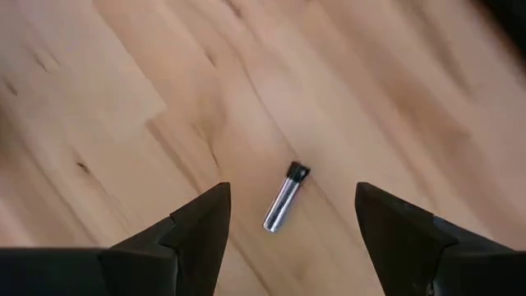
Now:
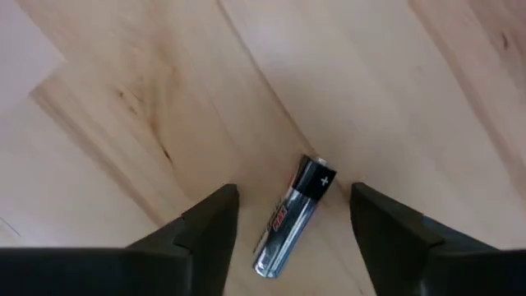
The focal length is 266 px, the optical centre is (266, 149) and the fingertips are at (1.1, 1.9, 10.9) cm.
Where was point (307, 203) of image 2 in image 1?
[294, 185]
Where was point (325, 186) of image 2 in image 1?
[303, 176]
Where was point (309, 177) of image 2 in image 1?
[295, 169]
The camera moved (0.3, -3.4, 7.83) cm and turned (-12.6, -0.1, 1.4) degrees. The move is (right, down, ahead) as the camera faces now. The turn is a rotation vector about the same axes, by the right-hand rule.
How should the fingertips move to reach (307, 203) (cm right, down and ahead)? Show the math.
Same point in image 1: (294, 185)
Lens distortion: small
Corrected for the turn = (294, 185) rotated by (12.6, 0.1, -1.4) degrees = (294, 126)
Parallax in y = 126 - 203 = -77 px
Pixels from centre = 126 - 149 = -23 px
Depth = (focal length * move down - pixels from centre * move ahead) / parallax = (266 * (-3.4) - (-23) * 7.83) / (-77) = (-904.4 - (-180.09)) / (-77) = -724.31 / (-77) = 9.4 cm
Right of the camera = (x - centre x) * depth / focal length = (307 - 266) * 9.4 / 266 = 1.4 cm
Down from the camera = (y - centre y) * depth / focal length = (203 - 149) * 9.4 / 266 = 1.9 cm
Offset = (right, down, depth) - fingertips = (1.4, 1.9, 9.4) - (1.1, 1.9, 10.9) = (0.3, 0.0, -1.5) cm
Between the fingers? yes
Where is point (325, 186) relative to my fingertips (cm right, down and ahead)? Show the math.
Same point in image 1: (303, 176)
Lens distortion: small
Corrected for the turn = (303, 176) rotated by (12.6, 0.1, -1.4) degrees = (303, 116)
Parallax in y = 116 - 186 = -70 px
Pixels from centre = 116 - 149 = -33 px
Depth = (focal length * move down - pixels from centre * move ahead) / parallax = (266 * (-3.4) - (-33) * 7.83) / (-70) = (-904.4 - (-258.39)) / (-70) = -646.01 / (-70) = 9.2 cm
Right of the camera = (x - centre x) * depth / focal length = (325 - 266) * 9.2 / 266 = 2.0 cm
Down from the camera = (y - centre y) * depth / focal length = (186 - 149) * 9.2 / 266 = 1.3 cm
Offset = (right, down, depth) - fingertips = (2.0, 1.3, 9.2) - (1.1, 1.9, 10.9) = (0.9, -0.6, -1.7) cm
Between the fingers? maybe
